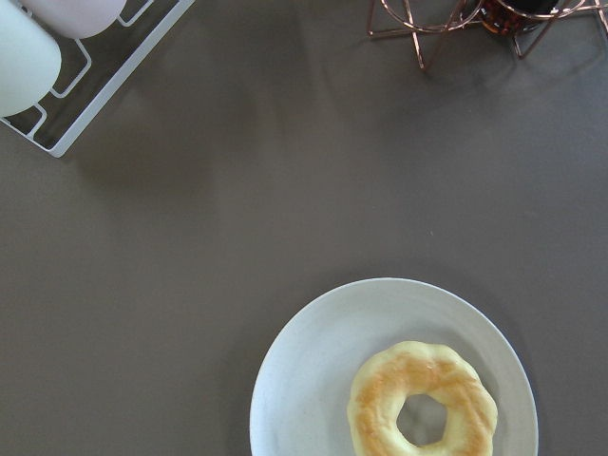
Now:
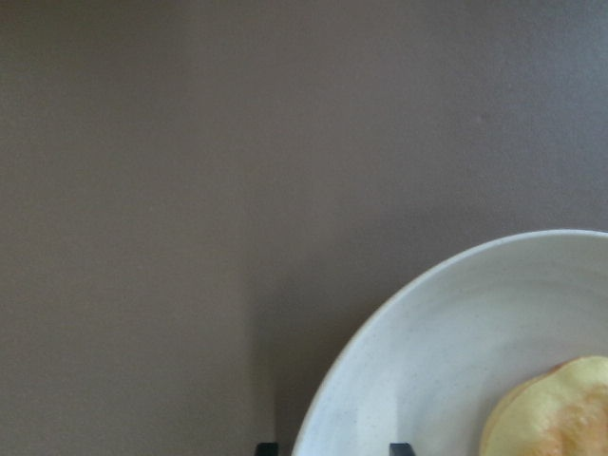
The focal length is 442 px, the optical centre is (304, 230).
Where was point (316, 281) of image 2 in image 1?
[276, 308]
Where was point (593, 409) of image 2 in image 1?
[400, 363]
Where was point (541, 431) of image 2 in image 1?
[373, 373]
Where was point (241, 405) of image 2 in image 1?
[240, 368]
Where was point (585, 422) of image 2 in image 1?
[396, 369]
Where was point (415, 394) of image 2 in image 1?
[324, 362]
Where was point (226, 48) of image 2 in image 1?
[232, 201]
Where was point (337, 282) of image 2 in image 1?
[286, 308]
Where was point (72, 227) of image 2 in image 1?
[165, 286]
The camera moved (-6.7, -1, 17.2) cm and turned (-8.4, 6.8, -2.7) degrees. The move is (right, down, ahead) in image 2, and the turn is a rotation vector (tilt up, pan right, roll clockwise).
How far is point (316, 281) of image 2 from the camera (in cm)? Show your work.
Same point in image 1: (276, 308)
Lens distortion: small
Corrected for the turn = (276, 308) rotated by (8.4, -6.8, 2.7) degrees = (221, 240)
Disparity in x = 221 - 316 = -95 px
Pixels from centre = 221 - 304 = -83 px
Depth = (focal length * move right - pixels from centre * move ahead) / disparity = (442 * (-6.7) - (-83) * 17.2) / (-95) = (-2961.4 - (-1427.6)) / (-95) = -1533.8 / (-95) = 16.1 cm
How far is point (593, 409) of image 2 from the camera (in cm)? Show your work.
Same point in image 1: (400, 363)
Lens distortion: small
Corrected for the turn = (400, 363) rotated by (8.4, -6.8, 2.7) degrees = (339, 296)
Disparity in x = 339 - 593 = -254 px
Pixels from centre = 339 - 304 = 35 px
Depth = (focal length * move right - pixels from centre * move ahead) / disparity = (442 * (-6.7) - 35 * 17.2) / (-254) = (-2961.4 - 602) / (-254) = -3563.4 / (-254) = 14.0 cm
